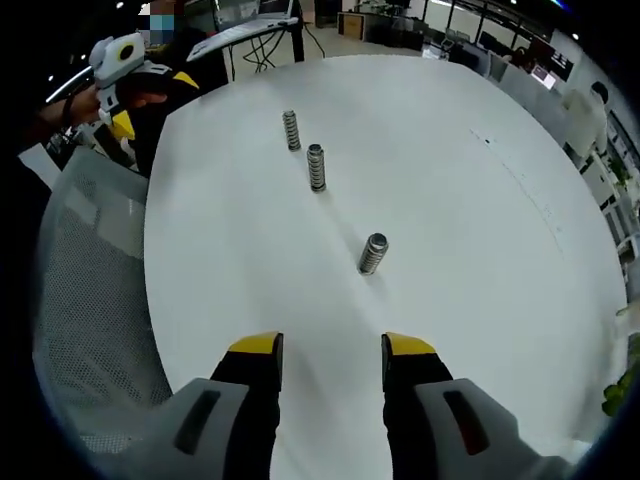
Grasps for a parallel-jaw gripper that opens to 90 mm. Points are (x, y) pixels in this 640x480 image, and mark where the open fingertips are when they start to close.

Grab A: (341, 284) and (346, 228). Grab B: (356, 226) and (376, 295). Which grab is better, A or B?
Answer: B

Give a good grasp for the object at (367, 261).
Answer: [[350, 247], [391, 267]]

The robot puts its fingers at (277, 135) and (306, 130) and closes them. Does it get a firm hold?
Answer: Yes

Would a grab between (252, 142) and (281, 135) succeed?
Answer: No

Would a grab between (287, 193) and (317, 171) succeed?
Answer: No

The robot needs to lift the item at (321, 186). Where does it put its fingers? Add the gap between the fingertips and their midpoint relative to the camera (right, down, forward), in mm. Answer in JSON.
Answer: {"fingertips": [[298, 172], [334, 169]], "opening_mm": 37, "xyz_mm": [-12, -75, 205]}

